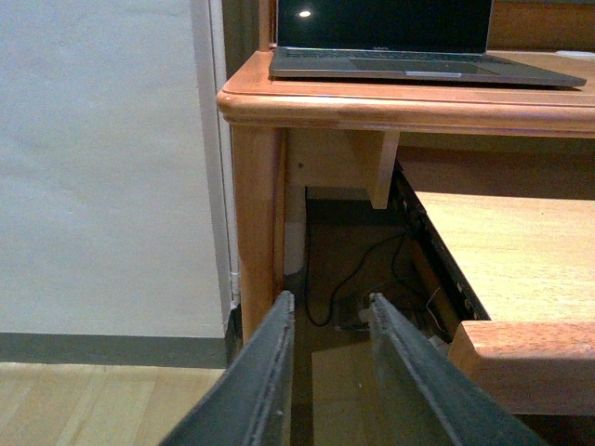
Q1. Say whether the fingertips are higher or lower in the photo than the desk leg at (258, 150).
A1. lower

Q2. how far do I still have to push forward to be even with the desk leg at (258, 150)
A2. around 23.6 cm

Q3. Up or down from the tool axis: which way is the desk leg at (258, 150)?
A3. down

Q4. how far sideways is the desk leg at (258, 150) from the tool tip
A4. 4.2 cm left

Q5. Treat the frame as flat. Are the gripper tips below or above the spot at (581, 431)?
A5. above

